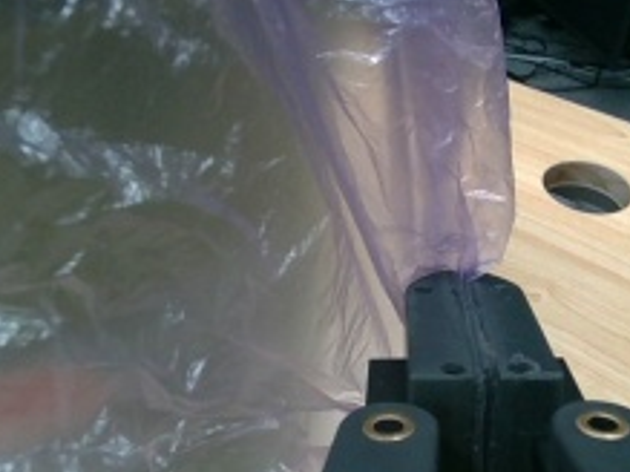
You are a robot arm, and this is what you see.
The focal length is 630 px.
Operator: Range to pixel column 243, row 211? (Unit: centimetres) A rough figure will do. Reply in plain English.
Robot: That's 20 centimeters.
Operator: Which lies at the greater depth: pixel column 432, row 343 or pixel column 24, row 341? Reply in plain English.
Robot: Pixel column 24, row 341, it's more distant.
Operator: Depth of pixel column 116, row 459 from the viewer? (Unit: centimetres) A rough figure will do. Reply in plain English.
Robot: 19 centimeters, roughly.
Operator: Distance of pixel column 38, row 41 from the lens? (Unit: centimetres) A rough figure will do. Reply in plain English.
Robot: Estimated at 19 centimeters.
